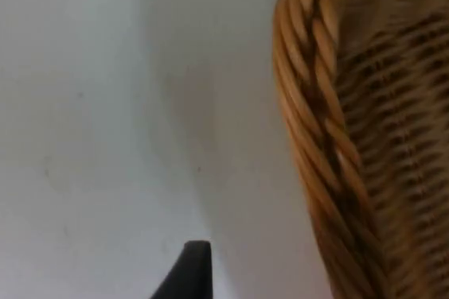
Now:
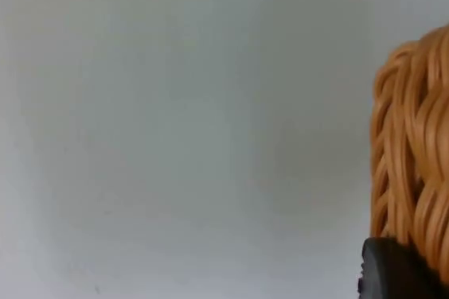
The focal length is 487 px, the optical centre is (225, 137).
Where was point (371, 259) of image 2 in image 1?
on the gripper
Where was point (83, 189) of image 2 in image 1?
[179, 137]
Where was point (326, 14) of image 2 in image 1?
out of view
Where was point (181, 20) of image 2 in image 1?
out of view
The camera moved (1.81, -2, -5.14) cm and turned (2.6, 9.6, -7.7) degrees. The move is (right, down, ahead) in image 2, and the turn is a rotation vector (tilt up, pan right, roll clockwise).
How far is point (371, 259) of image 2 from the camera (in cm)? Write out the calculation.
In image 1: it moves with the camera, so can't triangulate
Depth ≈ 12.6 cm
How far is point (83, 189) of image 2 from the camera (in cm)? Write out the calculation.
In image 1: (179, 137)
Lens distortion: small
Without the rotation = (179, 137) rotated by (-2.6, -9.6, 7.7) degrees = (94, 147)
Parallax in y = 147 - 189 = -42 px
Pixels from centre = 147 - 137 = 10 px
Depth = (focal length · move down - pixels from centre · move ahead) / parallax = (487 · (-2) - 10 · (-5.14)) / (-42) = (-974 - (-51.4)) / (-42) = -922.6 / (-42) = 22.0 cm
